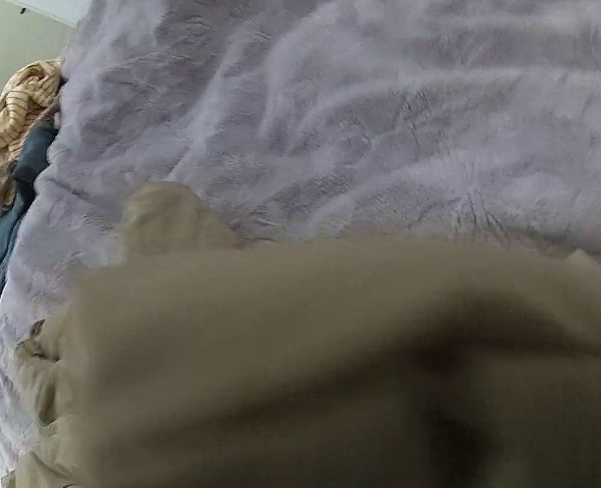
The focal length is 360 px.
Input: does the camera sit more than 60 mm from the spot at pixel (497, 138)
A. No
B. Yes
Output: B.
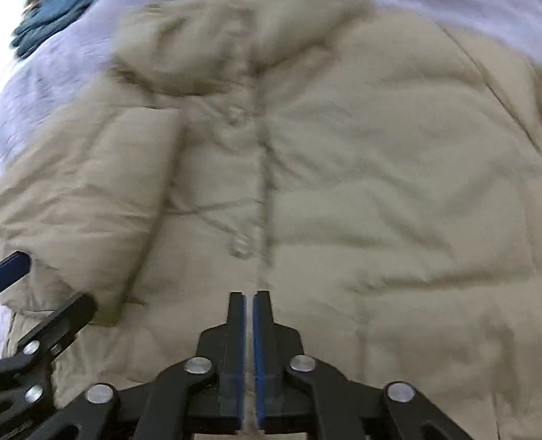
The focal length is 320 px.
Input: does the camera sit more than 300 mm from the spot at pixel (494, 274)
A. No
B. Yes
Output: A.
